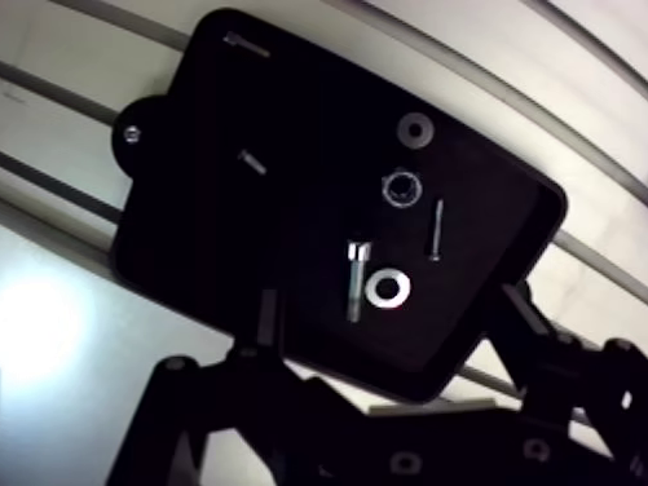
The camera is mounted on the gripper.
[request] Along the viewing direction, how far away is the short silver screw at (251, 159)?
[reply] 0.23 m.
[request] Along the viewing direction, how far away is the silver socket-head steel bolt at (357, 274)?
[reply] 0.25 m.
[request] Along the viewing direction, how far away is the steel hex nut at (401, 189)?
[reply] 0.24 m.
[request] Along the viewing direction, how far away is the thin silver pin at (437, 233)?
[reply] 0.25 m.
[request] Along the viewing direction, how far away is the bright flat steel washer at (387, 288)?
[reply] 0.26 m.
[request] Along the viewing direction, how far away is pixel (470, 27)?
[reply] 0.21 m.
